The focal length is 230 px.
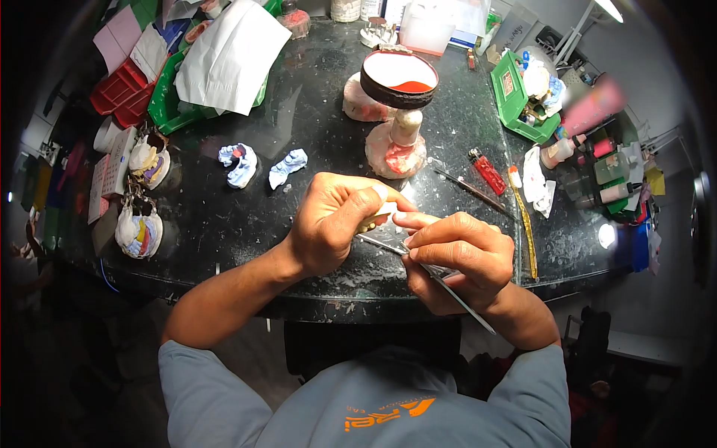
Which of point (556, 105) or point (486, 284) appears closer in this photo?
point (486, 284)

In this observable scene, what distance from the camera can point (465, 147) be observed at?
32.2 centimetres

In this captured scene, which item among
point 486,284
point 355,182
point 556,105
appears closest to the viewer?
point 486,284

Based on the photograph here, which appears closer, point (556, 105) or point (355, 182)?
point (355, 182)

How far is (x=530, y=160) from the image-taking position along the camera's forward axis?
32.1 cm

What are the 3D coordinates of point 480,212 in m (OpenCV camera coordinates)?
(0.183, -0.029, 0.310)

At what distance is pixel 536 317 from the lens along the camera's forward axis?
22.9 cm

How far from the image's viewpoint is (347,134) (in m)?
0.309

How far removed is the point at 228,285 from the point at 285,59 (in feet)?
1.286

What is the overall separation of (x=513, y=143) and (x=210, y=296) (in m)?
0.521

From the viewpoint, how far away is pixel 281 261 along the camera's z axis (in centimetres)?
19.9

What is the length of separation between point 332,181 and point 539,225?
37.0 cm

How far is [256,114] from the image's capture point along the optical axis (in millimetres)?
308

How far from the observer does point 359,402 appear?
271mm

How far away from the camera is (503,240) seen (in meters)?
0.162

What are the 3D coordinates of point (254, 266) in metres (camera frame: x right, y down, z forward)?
(-0.100, 0.033, 0.203)

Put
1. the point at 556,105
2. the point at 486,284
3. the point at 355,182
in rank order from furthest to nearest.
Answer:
the point at 556,105, the point at 355,182, the point at 486,284

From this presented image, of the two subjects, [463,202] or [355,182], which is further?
[463,202]

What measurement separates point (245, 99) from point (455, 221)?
0.275m

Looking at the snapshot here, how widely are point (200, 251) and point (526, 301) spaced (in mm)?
454

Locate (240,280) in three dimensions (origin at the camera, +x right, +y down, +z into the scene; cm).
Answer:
(-11.7, 4.8, 20.2)

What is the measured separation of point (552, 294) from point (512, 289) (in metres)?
0.202

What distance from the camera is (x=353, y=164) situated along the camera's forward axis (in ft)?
0.999
